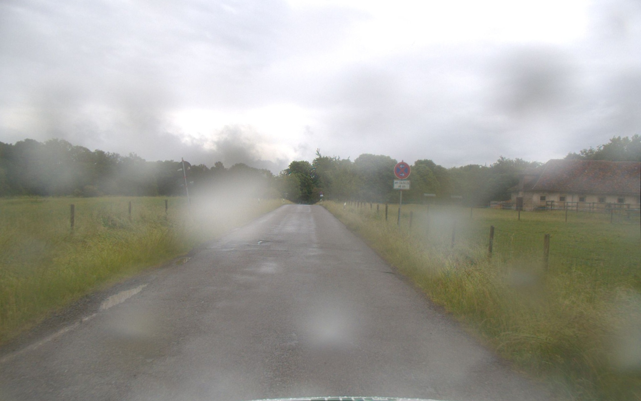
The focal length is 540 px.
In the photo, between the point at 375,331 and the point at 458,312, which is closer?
the point at 375,331

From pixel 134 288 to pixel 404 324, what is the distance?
4.90 m

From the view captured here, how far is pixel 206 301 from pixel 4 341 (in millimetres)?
2766

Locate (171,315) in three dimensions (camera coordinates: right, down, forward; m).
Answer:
(-1.99, 1.45, 6.97)

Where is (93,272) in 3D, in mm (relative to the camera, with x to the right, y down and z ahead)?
(-4017, 1246, 9320)

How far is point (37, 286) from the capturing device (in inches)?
274

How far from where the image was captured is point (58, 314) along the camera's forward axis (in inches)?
264

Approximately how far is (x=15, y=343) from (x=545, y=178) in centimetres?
8228

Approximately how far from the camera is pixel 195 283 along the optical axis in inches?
373

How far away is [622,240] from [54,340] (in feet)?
87.6

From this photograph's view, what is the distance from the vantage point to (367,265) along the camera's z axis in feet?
40.8

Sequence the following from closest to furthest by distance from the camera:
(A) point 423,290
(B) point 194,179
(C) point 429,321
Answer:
(C) point 429,321, (A) point 423,290, (B) point 194,179

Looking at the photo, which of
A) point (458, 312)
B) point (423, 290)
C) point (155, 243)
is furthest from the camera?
point (155, 243)

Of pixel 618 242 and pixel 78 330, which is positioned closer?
pixel 78 330

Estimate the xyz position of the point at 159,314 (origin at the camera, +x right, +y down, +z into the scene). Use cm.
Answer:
(-218, 146, 708)

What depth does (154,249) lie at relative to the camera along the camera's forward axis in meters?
12.4

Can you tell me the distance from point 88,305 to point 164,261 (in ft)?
16.0

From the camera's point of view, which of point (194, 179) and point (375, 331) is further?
point (194, 179)

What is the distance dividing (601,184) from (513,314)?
82232 millimetres

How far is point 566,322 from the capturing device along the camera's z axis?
15.1 ft

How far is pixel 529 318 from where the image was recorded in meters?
4.96

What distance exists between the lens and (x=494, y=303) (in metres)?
7.03

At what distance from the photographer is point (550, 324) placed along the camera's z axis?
4696 mm
